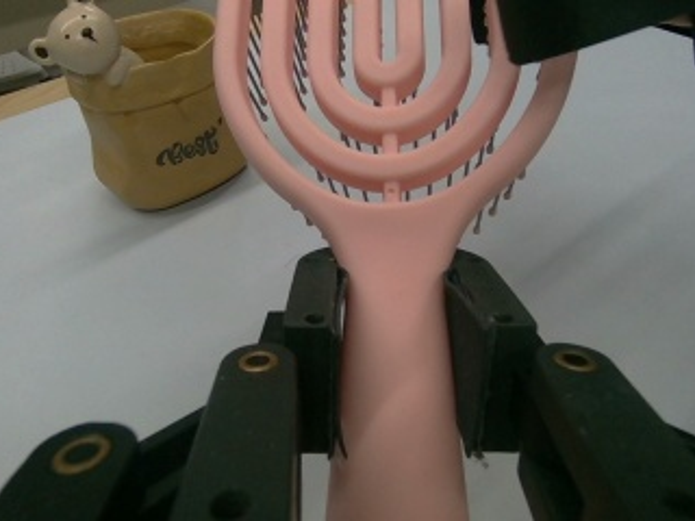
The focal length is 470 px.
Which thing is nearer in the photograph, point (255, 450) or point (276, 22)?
point (255, 450)

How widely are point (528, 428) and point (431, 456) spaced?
0.053ft

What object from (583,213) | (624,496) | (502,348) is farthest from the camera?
(583,213)

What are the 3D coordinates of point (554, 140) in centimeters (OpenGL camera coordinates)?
(12.5, 7.2, -28.4)

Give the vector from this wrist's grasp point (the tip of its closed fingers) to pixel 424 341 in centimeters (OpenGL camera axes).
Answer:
(0.5, -0.6, 3.3)

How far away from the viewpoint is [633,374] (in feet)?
0.591

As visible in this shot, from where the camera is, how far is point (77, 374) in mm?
191

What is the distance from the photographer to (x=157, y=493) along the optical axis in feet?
0.206

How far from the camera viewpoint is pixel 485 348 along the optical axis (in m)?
0.070

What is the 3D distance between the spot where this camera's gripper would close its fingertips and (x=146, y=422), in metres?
0.117

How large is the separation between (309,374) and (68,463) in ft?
0.106

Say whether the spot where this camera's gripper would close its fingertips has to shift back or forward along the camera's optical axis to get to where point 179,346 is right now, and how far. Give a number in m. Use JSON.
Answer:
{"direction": "forward", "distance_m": 0.085}

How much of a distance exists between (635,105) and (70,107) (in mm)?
391

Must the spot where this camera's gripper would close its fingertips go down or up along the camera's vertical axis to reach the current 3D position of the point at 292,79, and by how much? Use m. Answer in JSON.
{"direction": "up", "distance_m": 0.041}

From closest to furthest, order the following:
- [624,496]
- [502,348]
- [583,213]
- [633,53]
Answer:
[624,496] < [502,348] < [583,213] < [633,53]

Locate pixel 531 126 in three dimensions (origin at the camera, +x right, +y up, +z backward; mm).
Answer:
(31, 23, -80)

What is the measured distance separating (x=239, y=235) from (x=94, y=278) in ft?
0.239

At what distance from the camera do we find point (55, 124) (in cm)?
32.7

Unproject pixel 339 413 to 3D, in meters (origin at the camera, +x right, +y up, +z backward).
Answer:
(-0.001, -0.026, -0.079)

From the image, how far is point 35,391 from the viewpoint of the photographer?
18.7 centimetres

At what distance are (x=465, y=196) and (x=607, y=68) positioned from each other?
1.083 feet

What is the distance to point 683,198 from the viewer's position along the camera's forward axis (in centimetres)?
24.4

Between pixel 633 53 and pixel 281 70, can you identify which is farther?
pixel 633 53

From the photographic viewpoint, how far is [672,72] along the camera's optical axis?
1.082ft

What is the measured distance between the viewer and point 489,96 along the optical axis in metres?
0.080

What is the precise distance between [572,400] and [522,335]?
13 mm

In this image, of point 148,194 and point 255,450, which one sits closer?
point 255,450
